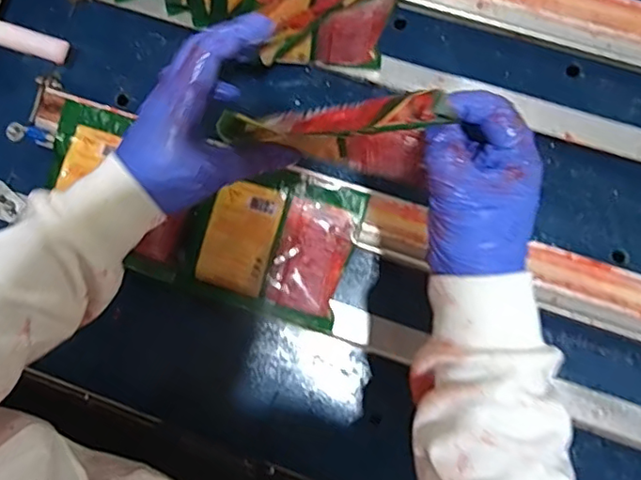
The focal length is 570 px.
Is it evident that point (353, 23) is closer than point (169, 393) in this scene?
Yes

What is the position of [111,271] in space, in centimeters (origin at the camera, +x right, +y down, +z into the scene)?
(-13.6, 2.0, 35.4)

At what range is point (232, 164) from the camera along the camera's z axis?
363 millimetres

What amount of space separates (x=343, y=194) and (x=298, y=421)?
0.704 feet

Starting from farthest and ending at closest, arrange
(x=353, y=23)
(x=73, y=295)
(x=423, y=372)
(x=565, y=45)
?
(x=565, y=45), (x=353, y=23), (x=423, y=372), (x=73, y=295)

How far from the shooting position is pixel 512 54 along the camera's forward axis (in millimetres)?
561

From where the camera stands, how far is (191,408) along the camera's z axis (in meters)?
0.558

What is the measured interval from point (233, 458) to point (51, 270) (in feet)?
1.001

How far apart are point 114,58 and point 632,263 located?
51.7 cm

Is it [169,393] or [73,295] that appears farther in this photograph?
[169,393]

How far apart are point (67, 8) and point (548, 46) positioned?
46.7 centimetres

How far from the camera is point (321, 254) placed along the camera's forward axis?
1.710 ft

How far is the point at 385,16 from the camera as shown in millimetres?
484

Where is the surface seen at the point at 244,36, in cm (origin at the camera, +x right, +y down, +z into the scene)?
(-4.8, -12.7, 34.0)

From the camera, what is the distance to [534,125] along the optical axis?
55.6 centimetres

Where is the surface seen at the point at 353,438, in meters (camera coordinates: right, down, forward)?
(0.024, 0.176, 0.549)

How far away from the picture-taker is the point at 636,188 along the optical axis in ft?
1.860

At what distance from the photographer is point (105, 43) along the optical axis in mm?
531

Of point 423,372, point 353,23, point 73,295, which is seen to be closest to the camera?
point 73,295

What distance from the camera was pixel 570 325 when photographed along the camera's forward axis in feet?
1.831

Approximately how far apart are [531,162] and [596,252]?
268 mm

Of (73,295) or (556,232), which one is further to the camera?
(556,232)

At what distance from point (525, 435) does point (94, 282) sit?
0.259 meters
